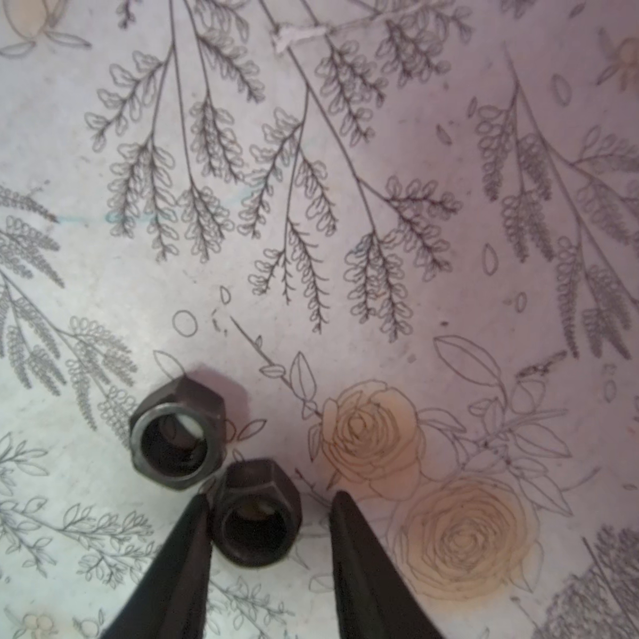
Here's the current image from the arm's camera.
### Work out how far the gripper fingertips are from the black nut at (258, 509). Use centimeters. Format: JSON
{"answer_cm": 0.3}

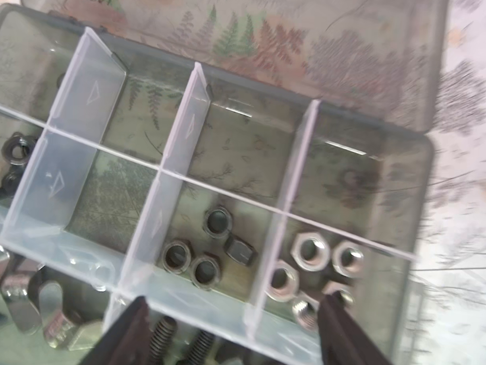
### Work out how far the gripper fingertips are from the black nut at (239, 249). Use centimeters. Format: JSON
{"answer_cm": 8.7}

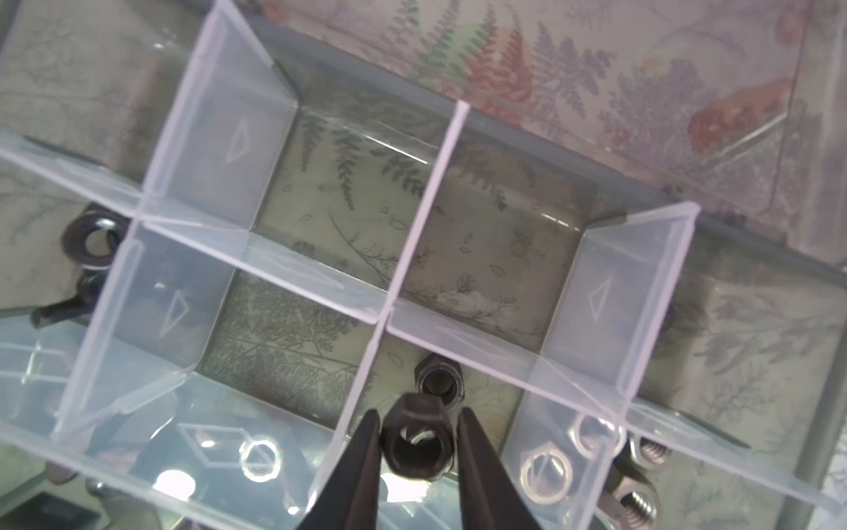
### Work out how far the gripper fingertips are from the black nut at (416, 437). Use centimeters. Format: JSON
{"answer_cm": 0.5}

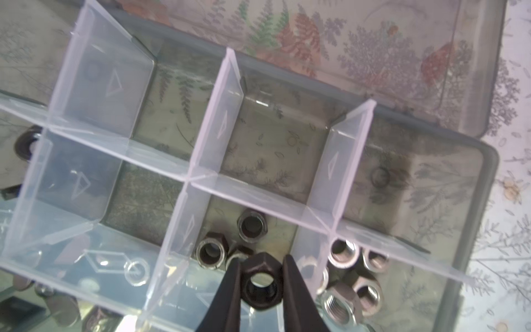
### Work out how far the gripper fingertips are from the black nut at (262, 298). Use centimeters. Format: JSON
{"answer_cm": 1.2}

